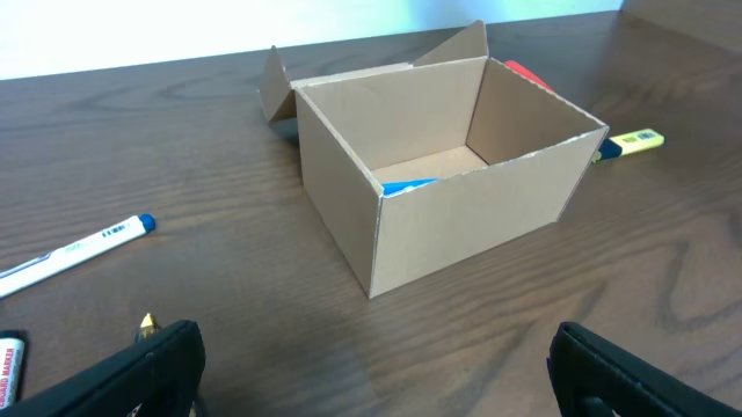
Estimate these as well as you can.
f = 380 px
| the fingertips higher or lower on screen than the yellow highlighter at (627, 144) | lower |
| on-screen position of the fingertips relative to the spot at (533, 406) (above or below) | above |
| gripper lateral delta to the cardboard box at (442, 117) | right by 2.7 in |
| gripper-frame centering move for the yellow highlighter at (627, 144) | right by 11.1 in / down by 1.8 in |
